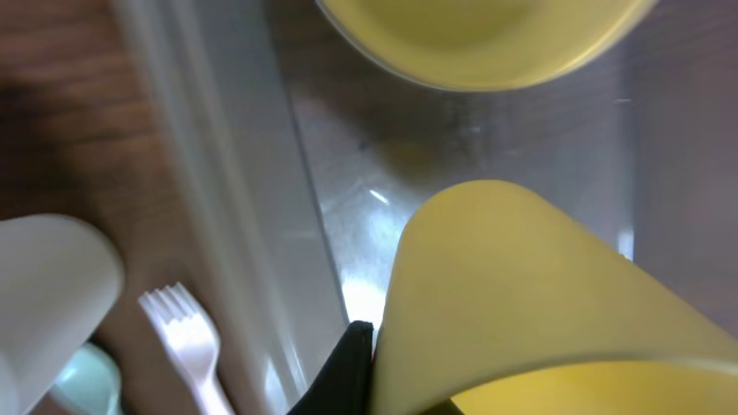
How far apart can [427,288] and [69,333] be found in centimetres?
14.2

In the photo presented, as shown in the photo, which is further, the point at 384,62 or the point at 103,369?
the point at 103,369

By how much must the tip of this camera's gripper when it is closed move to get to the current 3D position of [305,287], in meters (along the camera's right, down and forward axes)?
(-0.033, 0.007, 0.099)

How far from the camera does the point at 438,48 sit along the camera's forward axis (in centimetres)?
16.1

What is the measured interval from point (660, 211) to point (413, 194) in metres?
0.140

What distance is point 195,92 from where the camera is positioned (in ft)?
0.529

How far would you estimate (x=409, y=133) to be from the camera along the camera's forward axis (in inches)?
6.95

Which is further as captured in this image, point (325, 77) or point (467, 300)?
point (325, 77)

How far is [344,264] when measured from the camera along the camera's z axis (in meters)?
0.193

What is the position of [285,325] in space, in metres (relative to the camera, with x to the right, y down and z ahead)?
(-0.046, 0.063, 0.199)

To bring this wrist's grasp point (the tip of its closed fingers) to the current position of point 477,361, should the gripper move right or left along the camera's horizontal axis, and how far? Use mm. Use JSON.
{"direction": "right", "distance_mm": 18}

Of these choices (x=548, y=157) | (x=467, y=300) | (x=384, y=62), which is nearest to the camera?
(x=467, y=300)

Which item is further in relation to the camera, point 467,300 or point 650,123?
point 650,123

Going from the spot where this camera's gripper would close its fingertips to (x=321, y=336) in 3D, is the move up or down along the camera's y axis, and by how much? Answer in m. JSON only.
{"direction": "down", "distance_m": 0.036}

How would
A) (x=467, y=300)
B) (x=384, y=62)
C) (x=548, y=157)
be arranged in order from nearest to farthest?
(x=467, y=300), (x=384, y=62), (x=548, y=157)

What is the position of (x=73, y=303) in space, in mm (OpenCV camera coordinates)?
(-115, 37, 143)

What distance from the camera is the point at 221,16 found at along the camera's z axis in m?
0.154

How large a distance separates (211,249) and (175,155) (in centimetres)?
4.8

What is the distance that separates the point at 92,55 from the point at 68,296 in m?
0.097

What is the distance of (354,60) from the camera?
165 millimetres

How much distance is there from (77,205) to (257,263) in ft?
0.277

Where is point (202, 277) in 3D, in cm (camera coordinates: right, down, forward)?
(-8.4, 3.4, 18.6)

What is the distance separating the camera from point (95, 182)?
167 millimetres

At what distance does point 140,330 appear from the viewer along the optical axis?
7.50 inches

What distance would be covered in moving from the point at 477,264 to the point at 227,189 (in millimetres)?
132

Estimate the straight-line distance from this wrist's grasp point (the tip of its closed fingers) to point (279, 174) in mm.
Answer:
103

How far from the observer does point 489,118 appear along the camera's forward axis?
17.9 cm
